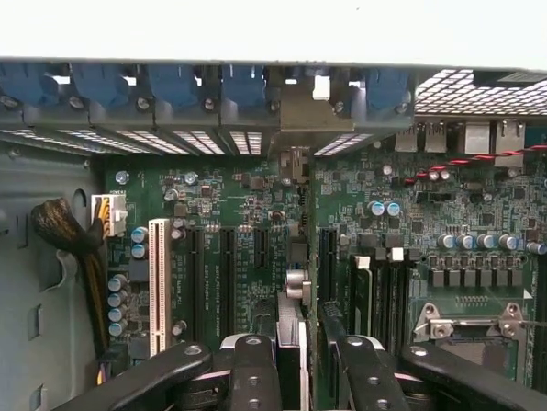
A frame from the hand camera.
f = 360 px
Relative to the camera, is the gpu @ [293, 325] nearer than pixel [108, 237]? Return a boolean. true
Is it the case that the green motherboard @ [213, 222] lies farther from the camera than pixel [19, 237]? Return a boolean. true
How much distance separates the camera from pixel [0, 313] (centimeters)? 14.2 centimeters
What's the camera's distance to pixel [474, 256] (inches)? 9.0 inches
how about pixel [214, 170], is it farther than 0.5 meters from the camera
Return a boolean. false
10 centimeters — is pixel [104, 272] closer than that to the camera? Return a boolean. false
